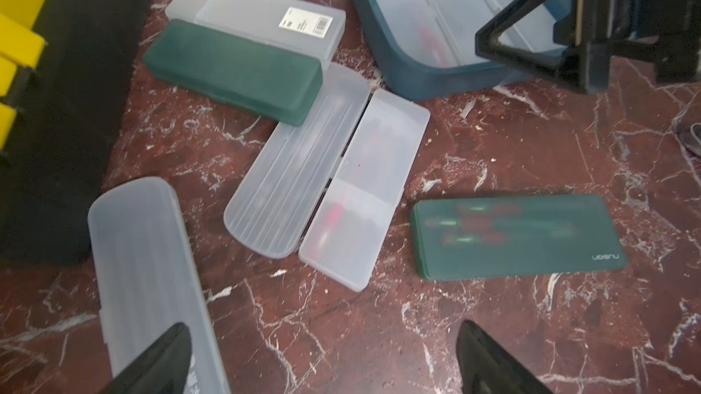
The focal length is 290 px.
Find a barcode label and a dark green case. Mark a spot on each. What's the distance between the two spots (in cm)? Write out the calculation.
Barcode label: at (302, 21), depth: about 33.4 cm
Dark green case: at (259, 78), depth: about 30.2 cm
Difference across the image: about 8.4 cm
Depth difference = 33.4 - 30.2 = 3.2 cm
Distance = sqrt(difference across the image^2 + depth difference^2) = sqrt(8.4^2 + 3.2^2) = 9.0 cm
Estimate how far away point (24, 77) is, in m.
0.18
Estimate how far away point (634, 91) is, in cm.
38.3
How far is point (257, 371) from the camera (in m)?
0.24
